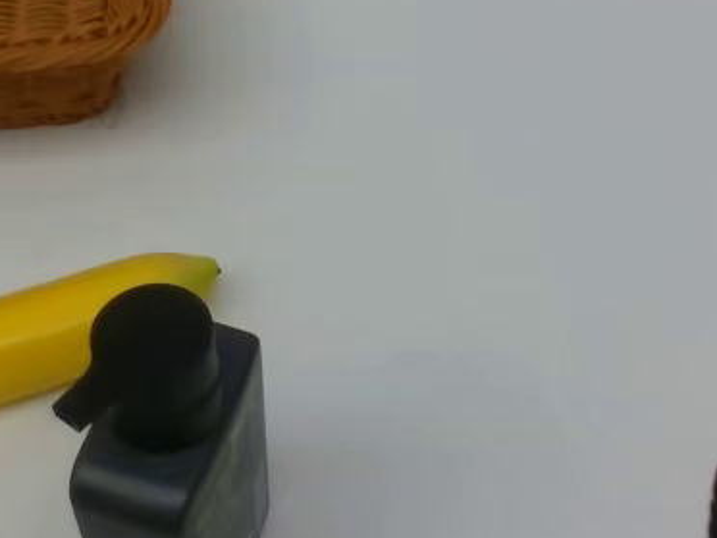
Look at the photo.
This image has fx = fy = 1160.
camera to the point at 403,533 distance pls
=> Looking through the camera, the point at 403,533 is about 41.0 cm away.
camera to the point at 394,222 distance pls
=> Looking through the camera, the point at 394,222 is about 50.1 cm away.
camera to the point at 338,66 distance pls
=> Looking through the camera, the point at 338,66 is about 56.5 cm away.
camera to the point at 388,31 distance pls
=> Looking through the camera, the point at 388,31 is about 58.3 cm away.
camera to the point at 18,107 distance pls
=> Looking through the camera, the point at 18,107 is about 51.3 cm away.
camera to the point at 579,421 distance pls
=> Looking through the camera, the point at 579,421 is about 44.2 cm away.
